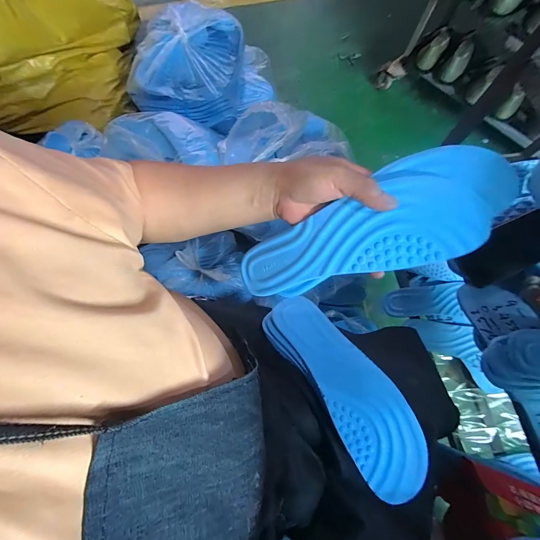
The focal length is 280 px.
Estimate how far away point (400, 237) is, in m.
0.266
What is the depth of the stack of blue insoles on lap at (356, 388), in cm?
34.3
